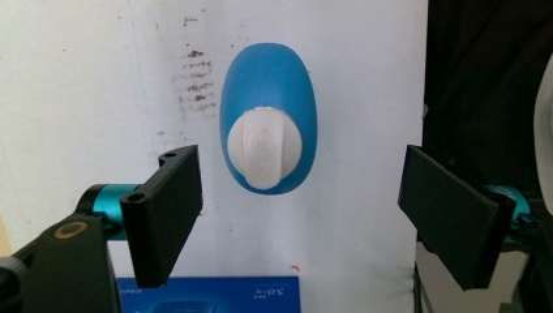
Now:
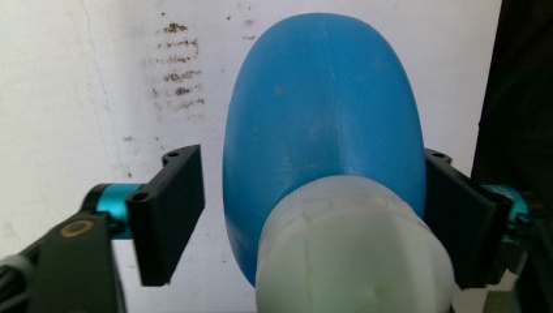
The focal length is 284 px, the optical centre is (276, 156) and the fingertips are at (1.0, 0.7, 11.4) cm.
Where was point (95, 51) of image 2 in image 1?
[141, 71]
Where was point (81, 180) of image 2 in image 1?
[126, 165]
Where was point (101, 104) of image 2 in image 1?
[142, 109]
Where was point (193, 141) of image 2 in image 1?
[207, 134]
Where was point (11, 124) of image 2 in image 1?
[80, 124]
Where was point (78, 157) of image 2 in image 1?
[125, 147]
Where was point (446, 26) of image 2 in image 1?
[388, 47]
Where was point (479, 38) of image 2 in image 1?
[413, 54]
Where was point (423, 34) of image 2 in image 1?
[371, 53]
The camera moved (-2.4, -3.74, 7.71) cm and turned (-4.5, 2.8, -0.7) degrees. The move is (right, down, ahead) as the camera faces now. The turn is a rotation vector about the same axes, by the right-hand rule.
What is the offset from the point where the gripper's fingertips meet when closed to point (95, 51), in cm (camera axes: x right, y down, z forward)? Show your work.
Same point in image 1: (141, 71)
Lens distortion: small
Without the rotation = (141, 71) rotated by (4.5, -2.8, 0.7) degrees = (121, 42)
Parallax in x = 121 - 95 = 26 px
Pixels from centre = 121 - 276 = -155 px
Depth = (focal length * move right - pixels from centre * move ahead) / parallax = (284 * (-2.4) - (-155) * 7.71) / 26 = (-681.6 - (-1195.05)) / 26 = 513.45 / 26 = 19.7 cm
Right of the camera ~ -12.7 cm
Down from the camera ~ -7.4 cm
Offset = (right, down, depth) - fingertips = (-12.7, -7.4, 19.7) - (1.0, 0.7, 11.4) = (-13.7, -8.1, 8.3) cm
Would closing now pinch that exact spot? no
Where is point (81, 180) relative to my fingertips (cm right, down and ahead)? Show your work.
Same point in image 1: (126, 165)
Lens distortion: small
Without the rotation = (126, 165) rotated by (4.5, -2.8, 0.7) degrees = (108, 141)
Parallax in y = 141 - 180 = -39 px
Pixels from centre = 141 - 156 = -15 px
Depth = (focal length * move down - pixels from centre * move ahead) / parallax = (284 * (-3.74) - (-15) * 7.71) / (-39) = (-1062.16 - (-115.65)) / (-39) = -946.51 / (-39) = 24.3 cm
Right of the camera ~ -16.9 cm
Down from the camera ~ 2.1 cm
Offset = (right, down, depth) - fingertips = (-16.9, 2.1, 24.3) - (1.0, 0.7, 11.4) = (-17.9, 1.4, 12.9) cm
Would closing now pinch that exact spot? no
